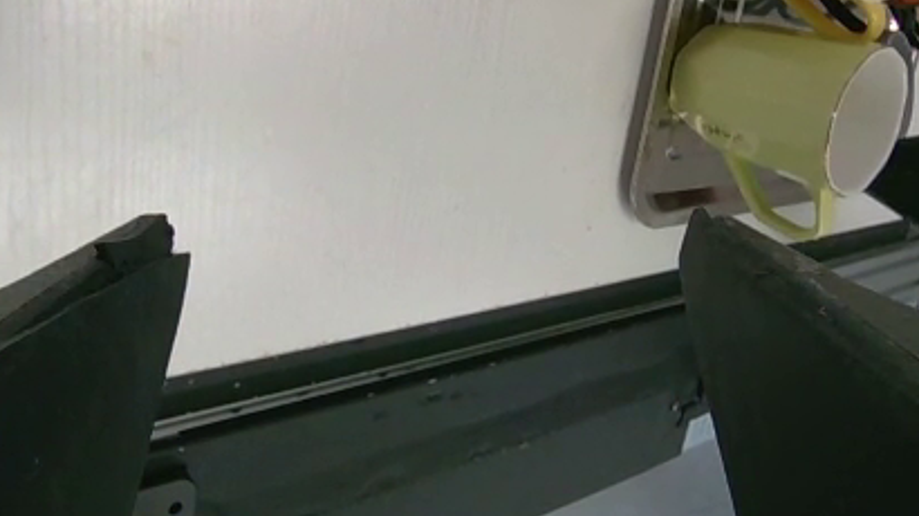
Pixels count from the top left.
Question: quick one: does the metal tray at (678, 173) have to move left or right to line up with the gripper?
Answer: left

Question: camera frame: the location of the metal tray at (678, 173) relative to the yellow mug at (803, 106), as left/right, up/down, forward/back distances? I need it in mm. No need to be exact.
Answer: left: 35 millimetres / down: 40 millimetres / forward: 111 millimetres

